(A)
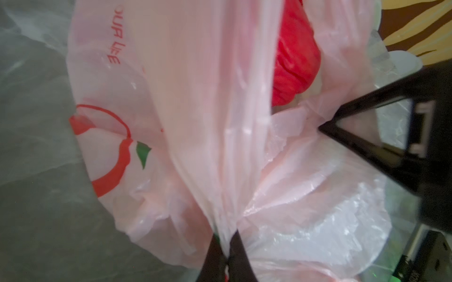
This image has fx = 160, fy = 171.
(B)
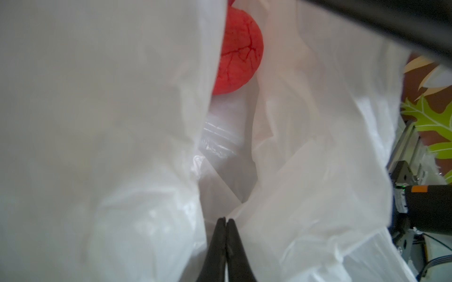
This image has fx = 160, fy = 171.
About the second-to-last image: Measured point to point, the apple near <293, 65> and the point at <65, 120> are 5.8 inches apart.
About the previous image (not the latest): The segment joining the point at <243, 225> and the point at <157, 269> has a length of 2.5 inches.
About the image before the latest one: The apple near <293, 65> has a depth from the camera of 3.9 inches.
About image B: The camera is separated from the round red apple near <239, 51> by 4.8 inches.
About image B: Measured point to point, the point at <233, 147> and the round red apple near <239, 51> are 2.9 inches apart.
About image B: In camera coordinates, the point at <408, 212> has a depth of 9.2 inches.
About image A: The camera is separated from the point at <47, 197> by 3.5 inches.
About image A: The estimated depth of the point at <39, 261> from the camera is 3.3 inches.
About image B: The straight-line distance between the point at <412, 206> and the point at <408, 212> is 0.4 inches.
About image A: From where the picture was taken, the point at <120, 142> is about 4.0 inches away.
